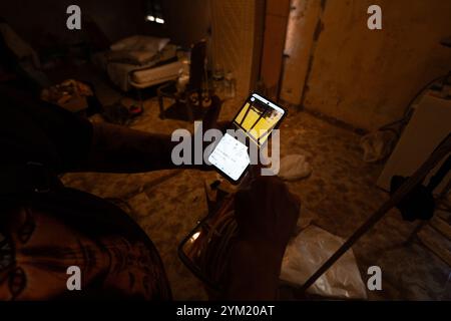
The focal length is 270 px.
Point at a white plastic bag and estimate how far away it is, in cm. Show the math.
Position in the image: (315, 257)
Edge pixels: (289, 244), (366, 295)
Apparent size = √((366 - 289)² + (295 - 244)²) = 92 px
Physical size ≈ 43.1 cm
Depth = focal length × physical size / apparent size = 270 × 43.1 / 92 = 126.5 cm
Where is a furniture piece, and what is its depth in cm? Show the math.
Position in the image: (192, 84)
Edge pixels: (163, 117), (205, 41)
Apparent size = √((205 - 163)² + (117 - 41)²) = 87 px
Physical size ≈ 82.6 cm
Depth = focal length × physical size / apparent size = 270 × 82.6 / 87 = 256.3 cm
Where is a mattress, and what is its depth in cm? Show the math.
Position in the image: (155, 74)
Edge pixels: (130, 81), (182, 67)
Apparent size = √((182 - 130)² + (81 - 67)²) = 54 px
Physical size ≈ 60.0 cm
Depth = focal length × physical size / apparent size = 270 × 60.0 / 54 = 300.0 cm
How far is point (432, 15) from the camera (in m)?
1.74
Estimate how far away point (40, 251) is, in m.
0.53
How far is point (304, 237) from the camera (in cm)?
135.0
